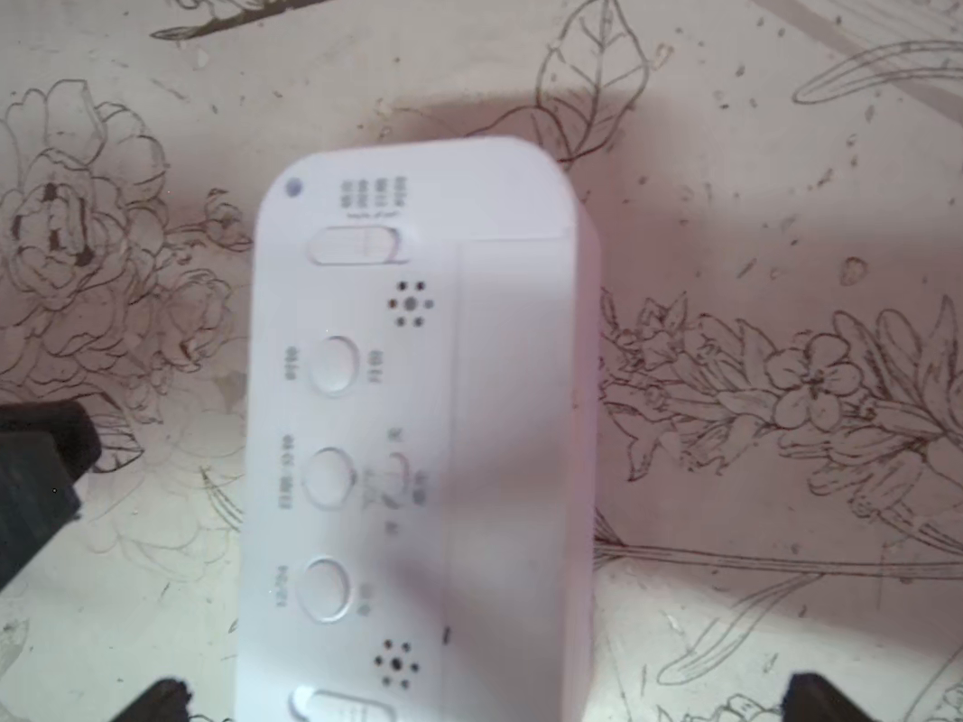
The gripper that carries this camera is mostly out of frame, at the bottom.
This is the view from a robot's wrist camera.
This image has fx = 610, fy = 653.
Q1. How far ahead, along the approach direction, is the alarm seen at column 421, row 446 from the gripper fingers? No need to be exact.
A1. 0.05 meters

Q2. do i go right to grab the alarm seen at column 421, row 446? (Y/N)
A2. N

